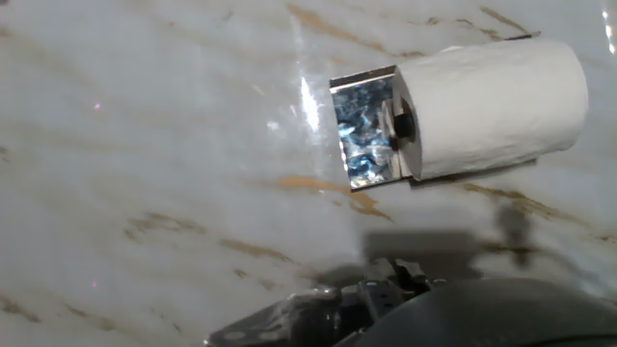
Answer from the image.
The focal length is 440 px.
which is nearer, the spot at pixel column 220, row 221 or the spot at pixel column 423, row 115 -> spot at pixel column 423, row 115
Distance from the spot at pixel column 271, row 291 to the spot at pixel column 577, row 199 in cm? -> 28.5
What is the direct line distance between the spot at pixel column 9, row 172 and the spot at pixel column 220, row 221 in cm? -> 20.1
how far away is the spot at pixel column 75, row 62 from the camera in this shot
In cm, please. -> 40.0
